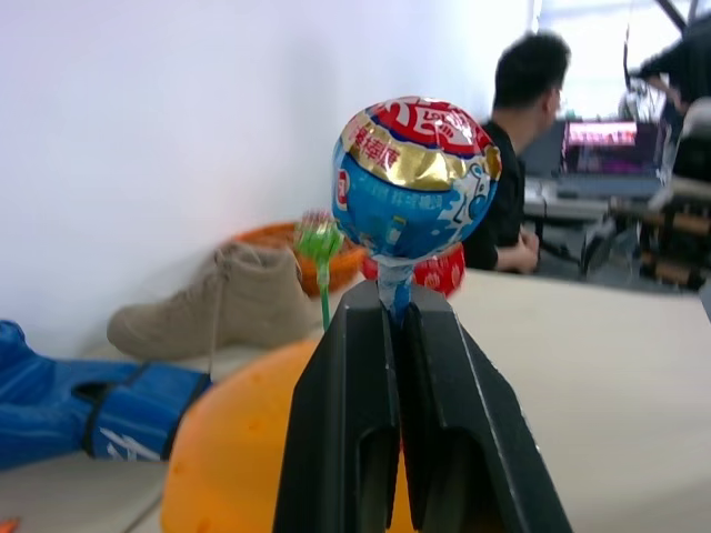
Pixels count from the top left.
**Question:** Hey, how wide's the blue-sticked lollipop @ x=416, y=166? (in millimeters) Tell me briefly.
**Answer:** 29 mm or so.

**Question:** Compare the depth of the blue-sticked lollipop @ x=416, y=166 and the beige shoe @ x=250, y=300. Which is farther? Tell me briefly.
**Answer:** I think the beige shoe.

